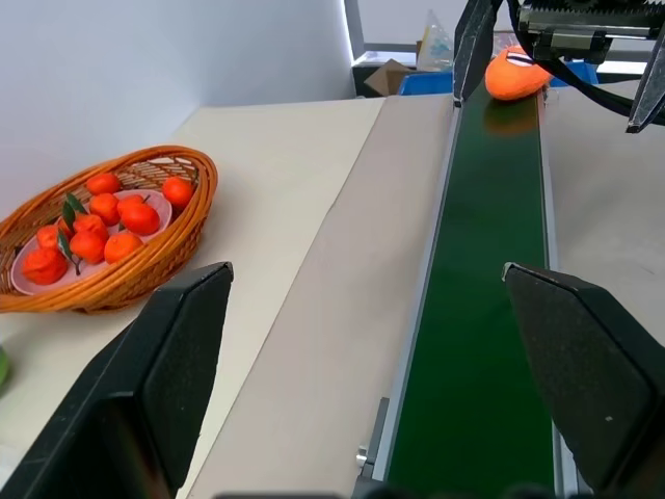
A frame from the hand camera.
**How far does point (248,225) sit from point (139,212)? Answer in cm.**
11.9 centimetres.

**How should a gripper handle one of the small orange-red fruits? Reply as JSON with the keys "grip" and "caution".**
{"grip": "close gently around the sides of one fruit", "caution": "avoid squeezing hard or knocking the neighbouring fruits"}

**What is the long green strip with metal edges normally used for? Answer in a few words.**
Conveying items along

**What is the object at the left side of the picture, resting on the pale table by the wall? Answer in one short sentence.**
It is a brown woven basket holding small orange-red fruits on a pink plate.

